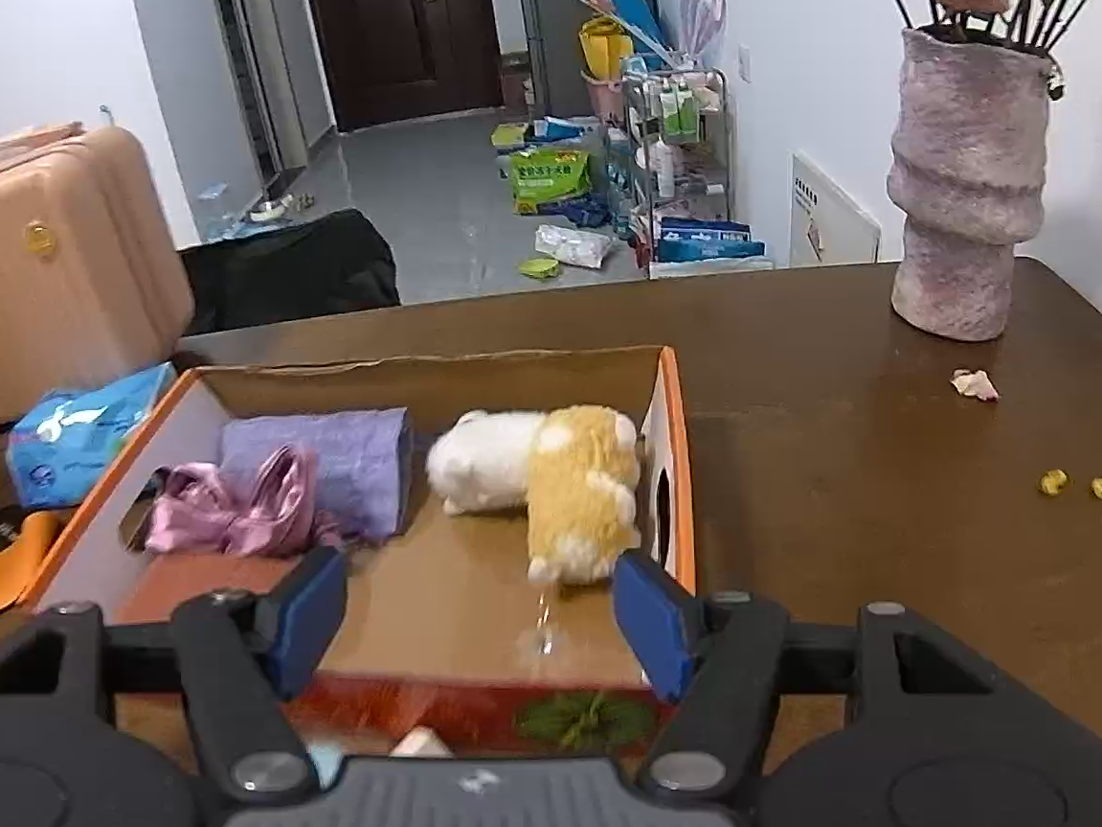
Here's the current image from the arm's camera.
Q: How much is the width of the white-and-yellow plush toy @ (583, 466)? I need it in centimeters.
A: 5.6 centimeters, roughly.
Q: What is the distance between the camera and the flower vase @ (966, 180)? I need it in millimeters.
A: 406 millimeters from the camera.
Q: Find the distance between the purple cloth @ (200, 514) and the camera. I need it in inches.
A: It's about 15.6 inches away.
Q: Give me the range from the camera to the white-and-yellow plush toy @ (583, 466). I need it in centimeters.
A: Approximately 36.6 centimeters.
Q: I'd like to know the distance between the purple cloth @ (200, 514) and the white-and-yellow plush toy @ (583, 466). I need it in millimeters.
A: The distance is about 225 millimeters.
